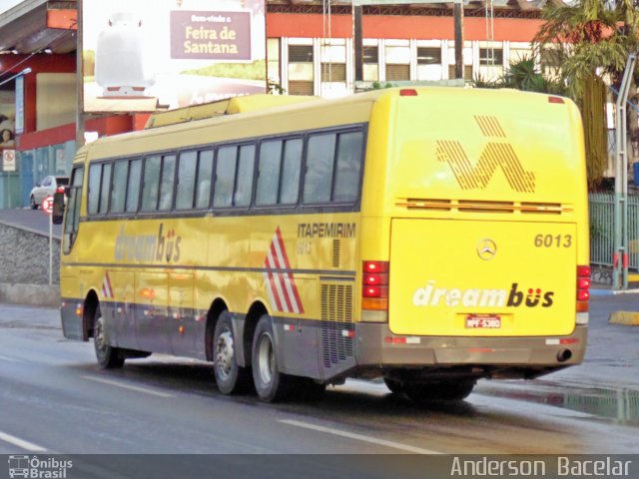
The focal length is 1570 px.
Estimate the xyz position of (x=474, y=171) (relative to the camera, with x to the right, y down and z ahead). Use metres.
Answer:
(1.50, -0.66, 15.20)

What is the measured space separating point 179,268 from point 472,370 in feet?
17.2

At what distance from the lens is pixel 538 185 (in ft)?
50.8

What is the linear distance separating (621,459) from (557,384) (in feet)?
23.9

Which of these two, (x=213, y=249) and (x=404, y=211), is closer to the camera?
(x=404, y=211)

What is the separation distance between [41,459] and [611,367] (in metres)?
11.2

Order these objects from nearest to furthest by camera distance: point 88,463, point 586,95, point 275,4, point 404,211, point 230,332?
point 88,463 < point 404,211 < point 230,332 < point 586,95 < point 275,4

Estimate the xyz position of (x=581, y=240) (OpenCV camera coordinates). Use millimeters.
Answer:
(2607, 15, 15664)

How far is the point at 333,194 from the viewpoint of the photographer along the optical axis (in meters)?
15.6

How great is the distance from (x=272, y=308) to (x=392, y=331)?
93.8 inches

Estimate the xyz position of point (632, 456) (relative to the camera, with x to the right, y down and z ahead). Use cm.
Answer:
(242, 168, 1220)

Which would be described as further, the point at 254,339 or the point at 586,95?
the point at 586,95

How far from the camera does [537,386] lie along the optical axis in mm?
19078

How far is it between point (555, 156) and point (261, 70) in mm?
46555

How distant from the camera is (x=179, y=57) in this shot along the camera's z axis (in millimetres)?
61031

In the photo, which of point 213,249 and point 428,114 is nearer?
point 428,114

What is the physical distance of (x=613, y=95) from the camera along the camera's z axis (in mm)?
41750

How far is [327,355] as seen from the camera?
15.4 meters

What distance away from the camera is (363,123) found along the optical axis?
49.8ft

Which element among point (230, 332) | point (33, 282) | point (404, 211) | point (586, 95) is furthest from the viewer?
point (33, 282)

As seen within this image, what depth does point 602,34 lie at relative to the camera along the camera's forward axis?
3906 centimetres

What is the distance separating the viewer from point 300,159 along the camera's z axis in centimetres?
1645

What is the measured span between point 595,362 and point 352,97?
828 cm
